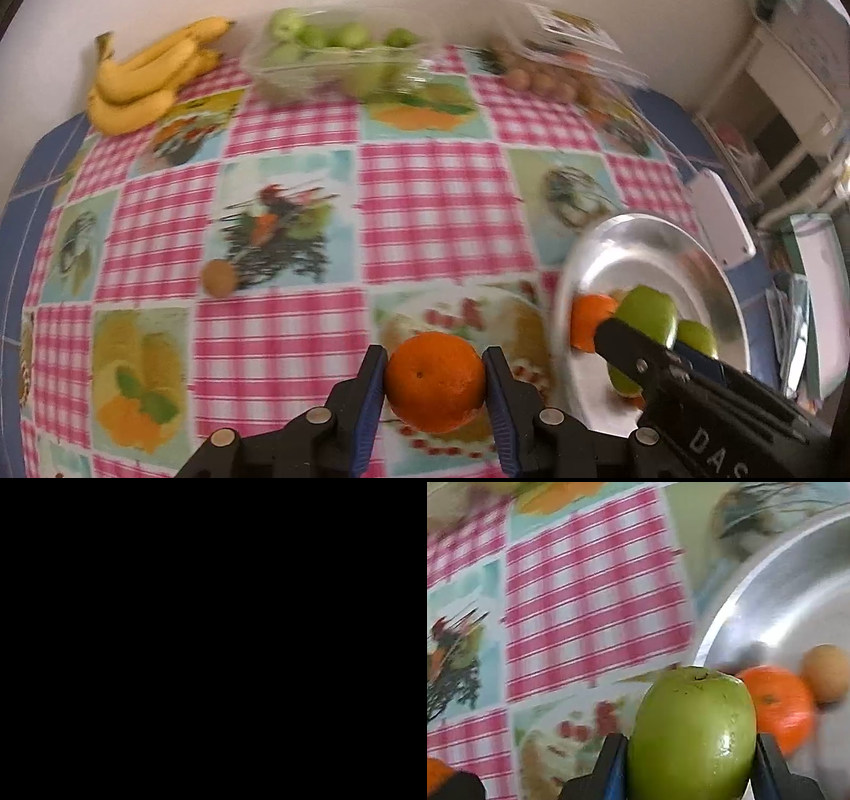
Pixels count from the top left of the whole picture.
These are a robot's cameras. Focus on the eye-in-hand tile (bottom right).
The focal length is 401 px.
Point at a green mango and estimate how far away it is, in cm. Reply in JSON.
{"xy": [692, 758], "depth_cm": 9.7}
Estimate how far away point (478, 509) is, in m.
0.31
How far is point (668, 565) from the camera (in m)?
0.23
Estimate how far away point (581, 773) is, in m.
0.20
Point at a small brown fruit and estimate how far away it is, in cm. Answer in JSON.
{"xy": [826, 673], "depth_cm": 16.5}
